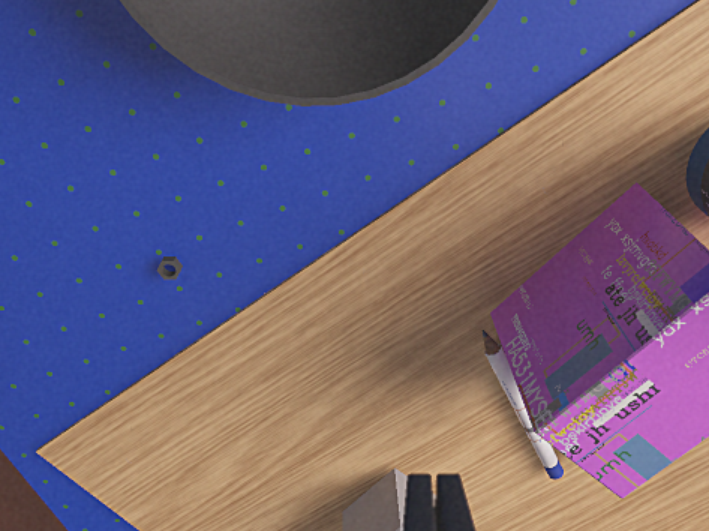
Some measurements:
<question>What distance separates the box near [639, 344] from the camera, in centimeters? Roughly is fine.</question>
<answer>25 centimeters</answer>
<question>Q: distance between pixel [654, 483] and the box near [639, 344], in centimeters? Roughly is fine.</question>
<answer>20 centimeters</answer>
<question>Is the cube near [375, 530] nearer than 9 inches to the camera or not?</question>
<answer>no</answer>
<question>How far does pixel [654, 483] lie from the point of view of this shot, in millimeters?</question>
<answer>402 millimeters</answer>
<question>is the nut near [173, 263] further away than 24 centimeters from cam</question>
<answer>yes</answer>
